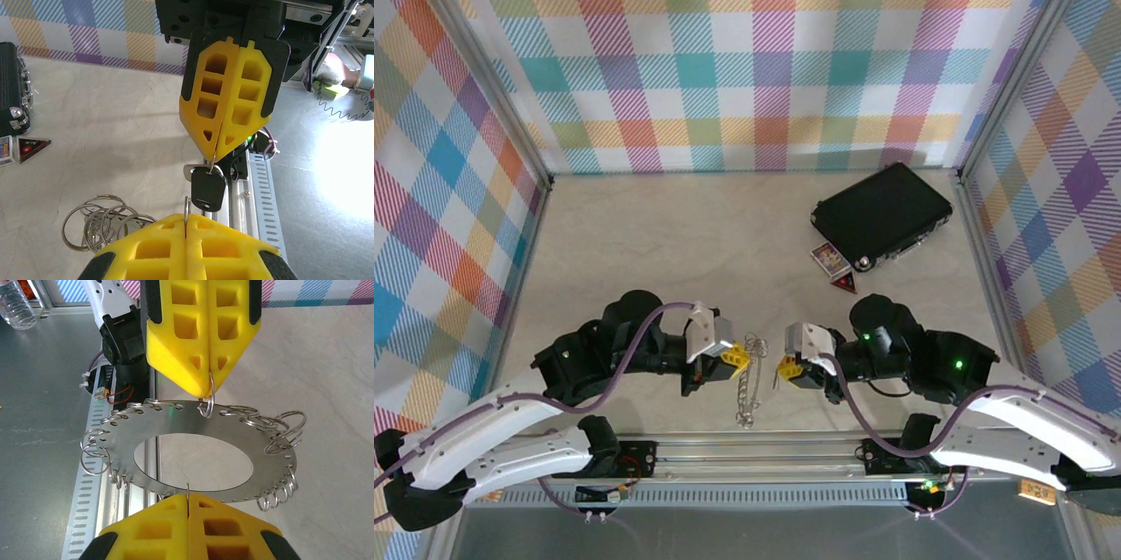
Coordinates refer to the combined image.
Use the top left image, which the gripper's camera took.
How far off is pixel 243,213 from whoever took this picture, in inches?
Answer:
15.7
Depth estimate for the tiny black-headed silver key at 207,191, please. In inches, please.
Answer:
5.4
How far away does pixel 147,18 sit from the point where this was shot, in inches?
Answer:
25.4
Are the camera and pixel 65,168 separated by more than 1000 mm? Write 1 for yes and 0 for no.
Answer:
0
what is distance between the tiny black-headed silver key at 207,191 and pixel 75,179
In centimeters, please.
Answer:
35.6
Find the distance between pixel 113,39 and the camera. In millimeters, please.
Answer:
698
